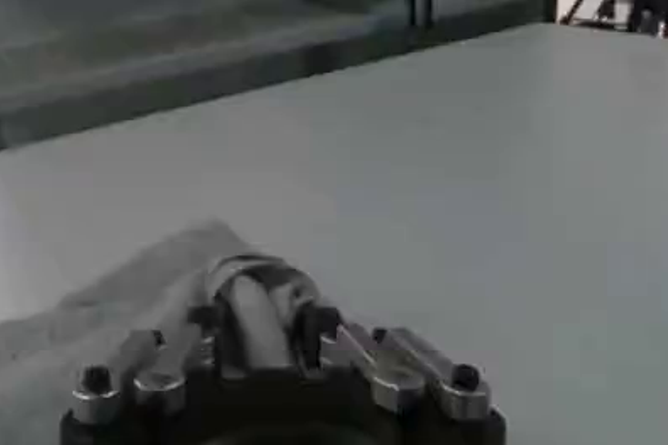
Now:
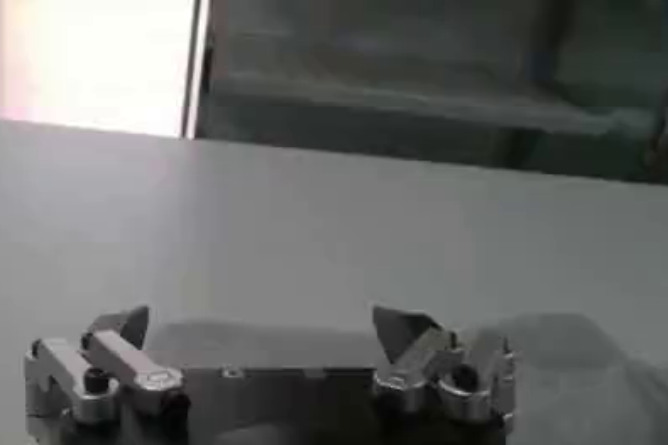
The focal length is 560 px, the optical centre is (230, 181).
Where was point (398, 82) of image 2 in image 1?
[173, 43]
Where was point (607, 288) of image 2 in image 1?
[307, 176]
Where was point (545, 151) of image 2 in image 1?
[340, 62]
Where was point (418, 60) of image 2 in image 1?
[197, 16]
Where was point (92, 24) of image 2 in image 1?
out of view
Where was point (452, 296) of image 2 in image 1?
[134, 247]
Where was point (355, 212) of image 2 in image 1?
[55, 193]
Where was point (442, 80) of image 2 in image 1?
[218, 28]
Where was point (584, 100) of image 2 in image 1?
[352, 4]
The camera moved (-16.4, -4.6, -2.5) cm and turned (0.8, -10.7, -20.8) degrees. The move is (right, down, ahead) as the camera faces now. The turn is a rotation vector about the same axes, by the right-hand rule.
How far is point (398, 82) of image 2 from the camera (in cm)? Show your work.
Match in image 1: (173, 43)
Lens distortion: small
Corrected for the turn = (173, 43) rotated by (-0.8, 10.7, 20.8) degrees = (327, 58)
Disparity in x = 327 − 398 = -71 px
Pixels from centre = 327 − 230 = 97 px
Depth = (focal length × move right − pixels from centre × move ahead) / disparity = (560 × (-16.4) − 97 × (-2.5)) / (-71) = (-9184 − (-242.5)) / (-71) = -8941.5 / (-71) = 125.9 cm
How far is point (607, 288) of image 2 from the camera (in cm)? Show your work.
Match in image 1: (307, 176)
Lens distortion: small
Corrected for the turn = (307, 176) rotated by (-0.8, 10.7, 20.8) degrees = (410, 232)
Disparity in x = 410 − 607 = -197 px
Pixels from centre = 410 − 230 = 180 px
Depth = (focal length × move right − pixels from centre × move ahead) / disparity = (560 × (-16.4) − 180 × (-2.5)) / (-197) = (-9184 − (-450)) / (-197) = -8734 / (-197) = 44.3 cm
